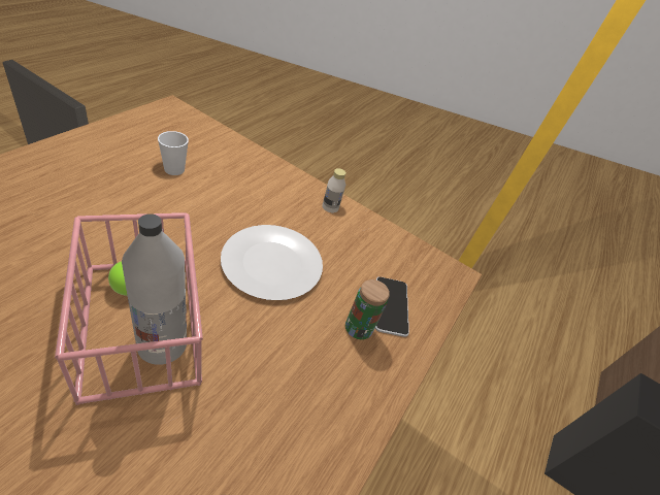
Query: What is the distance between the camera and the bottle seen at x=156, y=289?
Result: 0.644 m.
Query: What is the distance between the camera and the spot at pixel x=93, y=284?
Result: 0.879 m.
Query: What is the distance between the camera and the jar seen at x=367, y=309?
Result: 0.845 m.
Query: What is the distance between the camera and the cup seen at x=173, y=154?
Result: 1.111 m.
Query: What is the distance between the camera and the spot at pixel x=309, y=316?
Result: 0.936 m.
